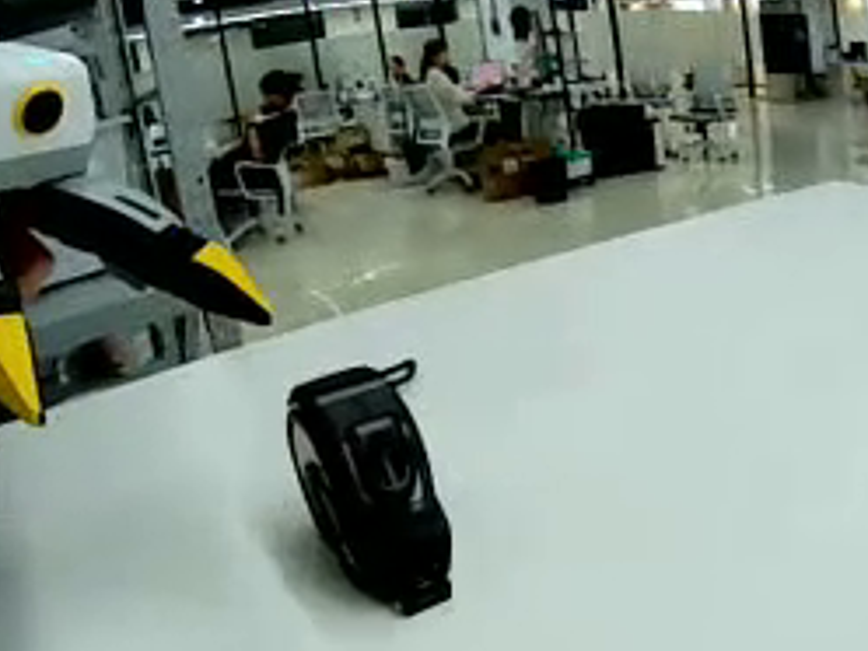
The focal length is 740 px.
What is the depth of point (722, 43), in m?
5.101
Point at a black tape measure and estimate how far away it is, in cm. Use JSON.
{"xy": [351, 428], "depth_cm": 29.7}
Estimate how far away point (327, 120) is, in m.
5.630
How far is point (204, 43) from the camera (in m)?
5.397
